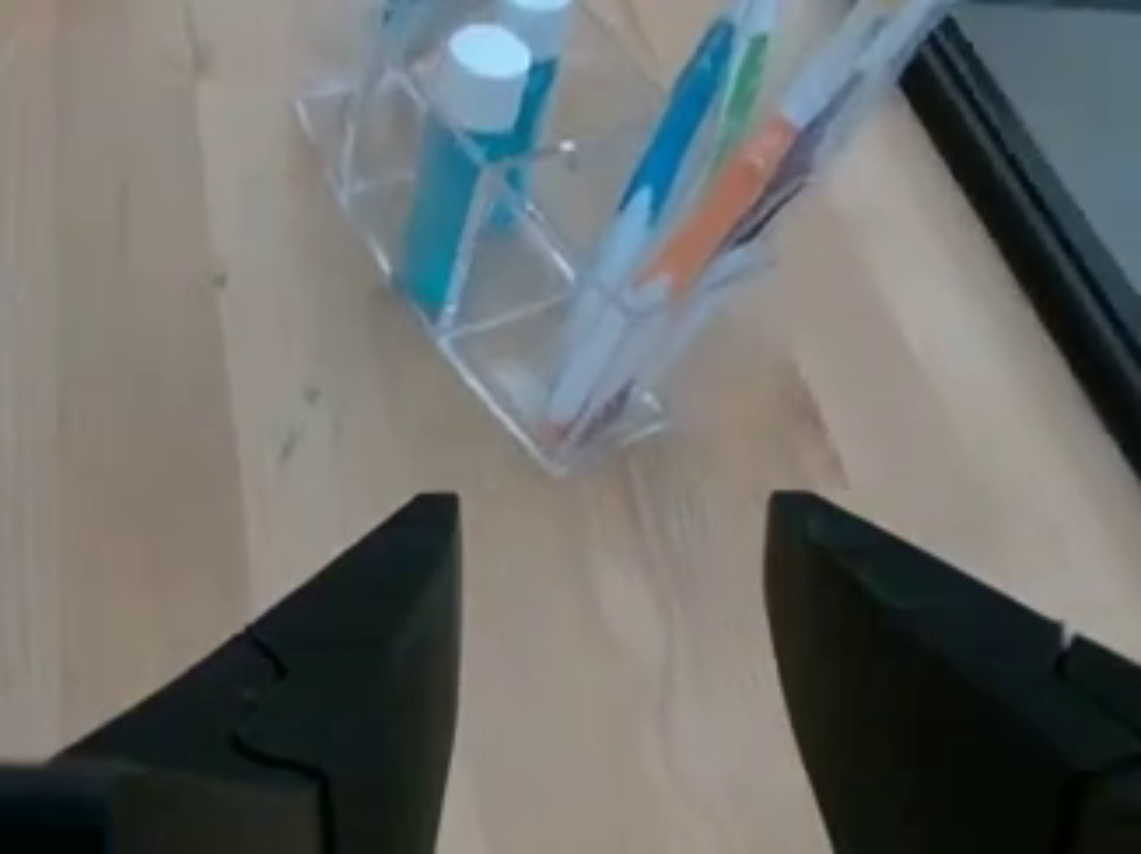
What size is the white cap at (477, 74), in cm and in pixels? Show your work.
Real span ≈ 2.8 cm
Edges: (463, 126), (492, 25)
Span in the image = √((492 - 463)² + (126 - 25)²) = 105 px
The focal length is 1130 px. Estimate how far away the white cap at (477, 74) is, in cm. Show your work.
Depth = focal length × real span / span in the image = 1130 × 2.8 / 105 = 30.1 cm
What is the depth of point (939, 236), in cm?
44.4
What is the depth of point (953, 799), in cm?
7.1
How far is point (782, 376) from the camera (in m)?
0.38
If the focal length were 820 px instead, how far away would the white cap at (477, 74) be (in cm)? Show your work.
Depth = focal length × real span / span in the image = 820 × 2.8 / 105 = 21.9 cm
